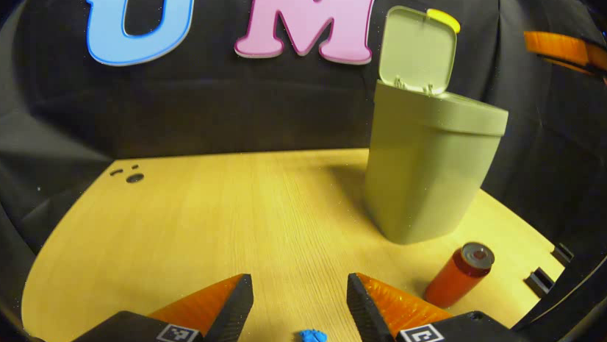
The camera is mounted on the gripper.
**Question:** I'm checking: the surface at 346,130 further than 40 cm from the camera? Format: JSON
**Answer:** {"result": true}

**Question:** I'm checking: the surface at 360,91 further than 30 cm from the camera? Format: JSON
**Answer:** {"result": true}

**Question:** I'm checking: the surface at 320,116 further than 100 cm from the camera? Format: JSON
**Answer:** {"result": false}

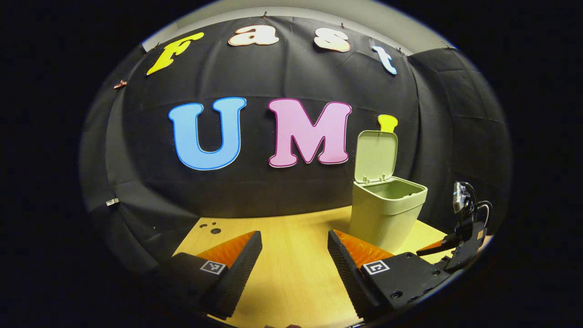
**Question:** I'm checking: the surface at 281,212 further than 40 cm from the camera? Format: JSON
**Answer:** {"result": true}

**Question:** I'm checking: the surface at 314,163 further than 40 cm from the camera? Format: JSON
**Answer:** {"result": true}

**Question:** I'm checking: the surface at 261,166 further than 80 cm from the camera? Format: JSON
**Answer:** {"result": false}

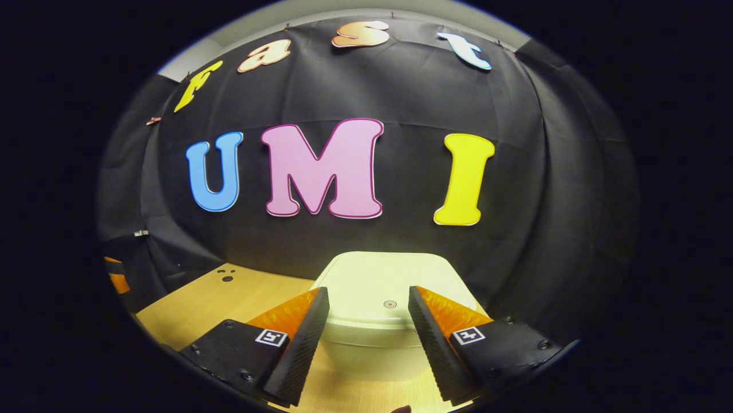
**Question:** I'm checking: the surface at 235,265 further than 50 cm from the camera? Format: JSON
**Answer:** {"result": true}

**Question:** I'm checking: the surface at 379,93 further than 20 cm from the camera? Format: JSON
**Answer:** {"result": true}

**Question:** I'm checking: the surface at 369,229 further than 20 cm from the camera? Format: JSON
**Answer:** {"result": true}

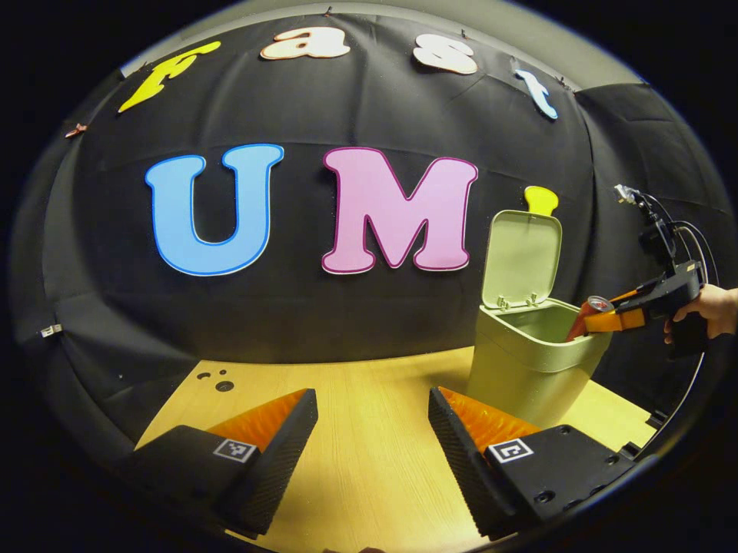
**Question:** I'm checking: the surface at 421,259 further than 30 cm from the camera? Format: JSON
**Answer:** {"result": true}

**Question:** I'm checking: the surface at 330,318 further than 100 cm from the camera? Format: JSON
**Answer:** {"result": false}

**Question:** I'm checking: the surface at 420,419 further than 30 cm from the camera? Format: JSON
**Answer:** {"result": true}

